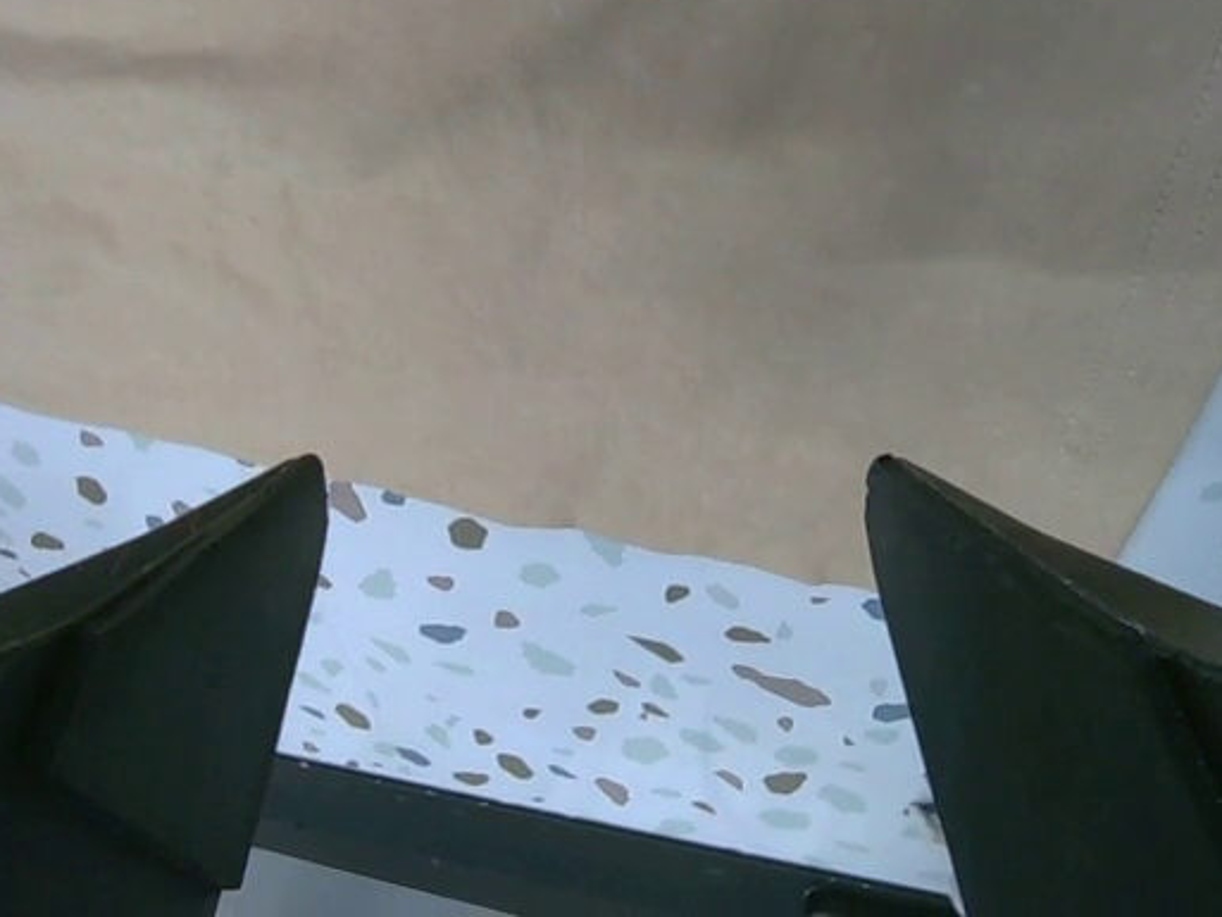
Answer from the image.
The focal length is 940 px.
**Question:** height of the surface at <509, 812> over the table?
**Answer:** ~0.0 inches

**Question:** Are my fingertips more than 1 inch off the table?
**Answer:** yes

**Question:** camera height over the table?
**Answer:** ~6.4 inches

